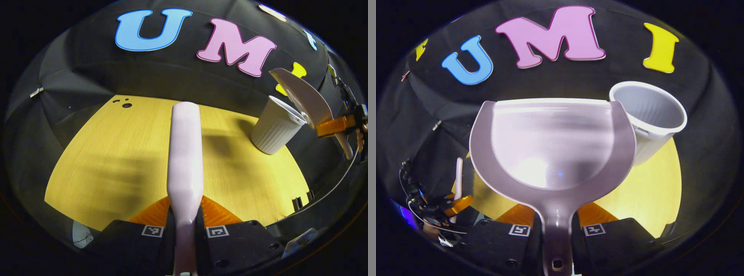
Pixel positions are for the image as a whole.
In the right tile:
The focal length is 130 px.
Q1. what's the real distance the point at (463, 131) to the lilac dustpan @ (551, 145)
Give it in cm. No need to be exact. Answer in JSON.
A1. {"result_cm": 85}

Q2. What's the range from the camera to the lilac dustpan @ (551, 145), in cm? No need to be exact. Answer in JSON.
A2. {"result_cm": 16}

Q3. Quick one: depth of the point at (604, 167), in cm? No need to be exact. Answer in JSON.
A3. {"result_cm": 15}

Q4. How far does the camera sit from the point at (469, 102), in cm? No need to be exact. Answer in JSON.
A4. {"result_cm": 55}

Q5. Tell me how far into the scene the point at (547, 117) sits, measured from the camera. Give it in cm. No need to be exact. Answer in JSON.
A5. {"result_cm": 16}

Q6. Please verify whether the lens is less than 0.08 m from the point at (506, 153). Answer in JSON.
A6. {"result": false}

